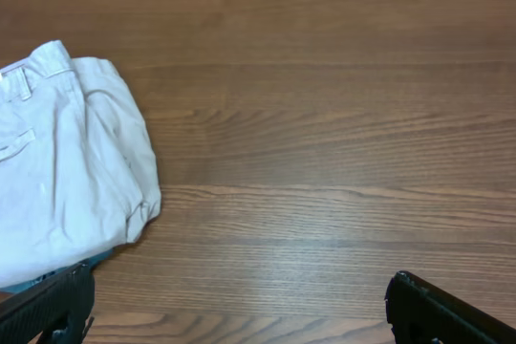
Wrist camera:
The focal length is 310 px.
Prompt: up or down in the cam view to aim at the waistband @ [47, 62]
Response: up

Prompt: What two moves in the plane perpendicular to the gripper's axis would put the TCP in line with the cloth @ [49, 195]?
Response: left by 20.0 cm and down by 8.9 cm

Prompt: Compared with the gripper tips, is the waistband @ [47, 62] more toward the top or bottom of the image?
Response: top

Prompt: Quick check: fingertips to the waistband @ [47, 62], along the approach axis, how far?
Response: 32.3 cm

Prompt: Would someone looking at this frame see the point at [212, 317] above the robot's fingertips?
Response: no

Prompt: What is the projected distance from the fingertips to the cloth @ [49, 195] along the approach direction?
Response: 20.4 cm

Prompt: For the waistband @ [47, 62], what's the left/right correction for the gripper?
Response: left by 23.8 cm

